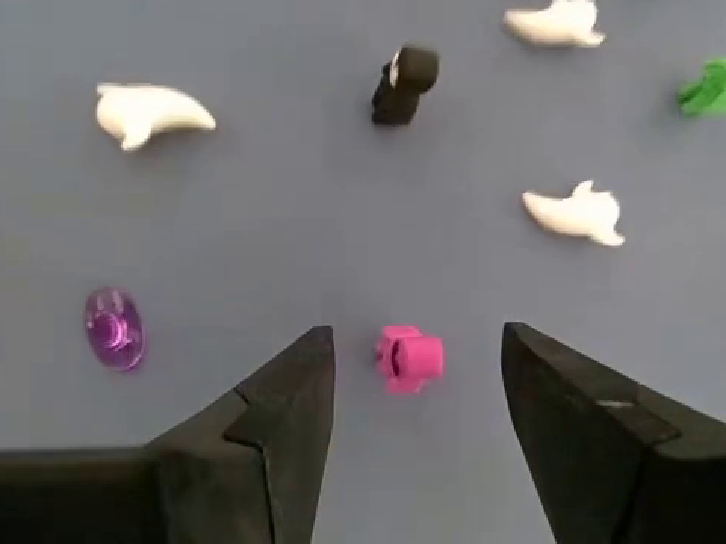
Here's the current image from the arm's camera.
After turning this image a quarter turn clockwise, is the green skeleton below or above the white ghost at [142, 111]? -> Below.
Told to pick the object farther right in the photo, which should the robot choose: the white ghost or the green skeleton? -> The green skeleton.
